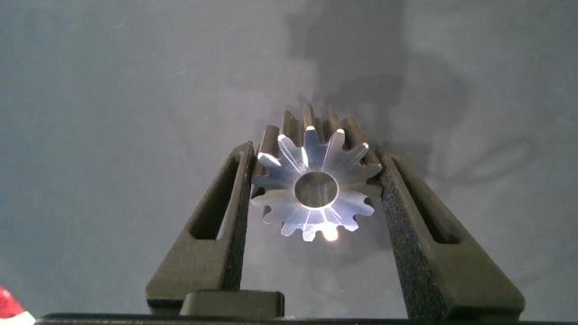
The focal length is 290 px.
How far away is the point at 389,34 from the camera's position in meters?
0.157

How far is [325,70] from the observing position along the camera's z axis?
170 millimetres

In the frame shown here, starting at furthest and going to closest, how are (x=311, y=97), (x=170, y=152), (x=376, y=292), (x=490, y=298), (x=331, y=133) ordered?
(x=376, y=292) > (x=170, y=152) > (x=311, y=97) > (x=331, y=133) > (x=490, y=298)

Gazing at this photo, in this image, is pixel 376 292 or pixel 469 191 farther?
pixel 376 292

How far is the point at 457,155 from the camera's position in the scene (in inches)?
7.10

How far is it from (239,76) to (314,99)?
0.157 ft

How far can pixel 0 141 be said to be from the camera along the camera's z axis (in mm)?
226

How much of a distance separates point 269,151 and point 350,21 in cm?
9.7

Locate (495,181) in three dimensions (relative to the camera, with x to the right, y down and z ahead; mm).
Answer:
(131, 12, 184)

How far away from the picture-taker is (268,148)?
4.22 inches

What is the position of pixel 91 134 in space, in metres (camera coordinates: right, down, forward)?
(-0.143, -0.021, 0.211)

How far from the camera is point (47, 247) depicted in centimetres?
27.1

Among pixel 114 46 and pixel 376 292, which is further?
pixel 376 292

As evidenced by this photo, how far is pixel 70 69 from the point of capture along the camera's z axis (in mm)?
192

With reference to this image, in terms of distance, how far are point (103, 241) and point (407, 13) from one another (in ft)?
0.948

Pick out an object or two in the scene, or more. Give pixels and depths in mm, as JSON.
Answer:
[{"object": "larger gear", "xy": [313, 188], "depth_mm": 111}]

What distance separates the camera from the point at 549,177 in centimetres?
17.8

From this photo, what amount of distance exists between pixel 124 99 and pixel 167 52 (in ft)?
0.156
